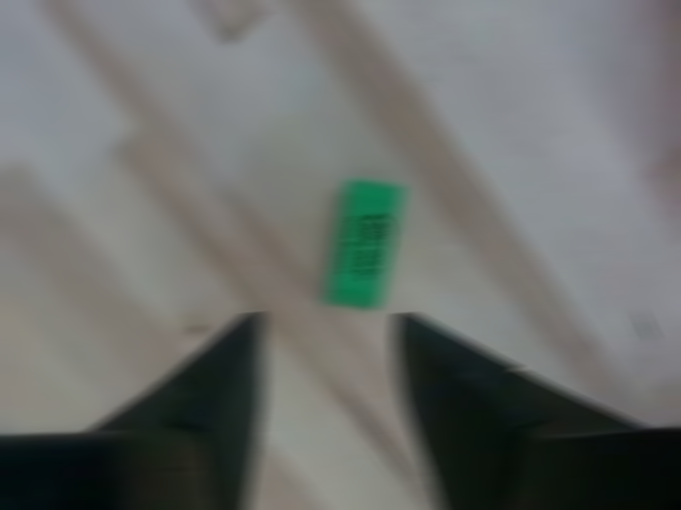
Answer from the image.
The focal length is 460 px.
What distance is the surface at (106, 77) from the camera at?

16.0 cm

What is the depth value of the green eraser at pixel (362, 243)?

17.2 cm

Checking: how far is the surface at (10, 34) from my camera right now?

15.5 cm

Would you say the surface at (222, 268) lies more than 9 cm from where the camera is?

yes

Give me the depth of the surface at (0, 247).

17.0 cm

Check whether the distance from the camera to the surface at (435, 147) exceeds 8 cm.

yes

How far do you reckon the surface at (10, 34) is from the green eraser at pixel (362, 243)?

14.8 cm

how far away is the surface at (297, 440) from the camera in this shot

19.3 cm

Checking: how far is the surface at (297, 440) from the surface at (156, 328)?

7.4 cm

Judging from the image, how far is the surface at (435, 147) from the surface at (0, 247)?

17.2 cm

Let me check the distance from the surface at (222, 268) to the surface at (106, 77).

8.1 cm

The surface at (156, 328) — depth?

18.0 cm

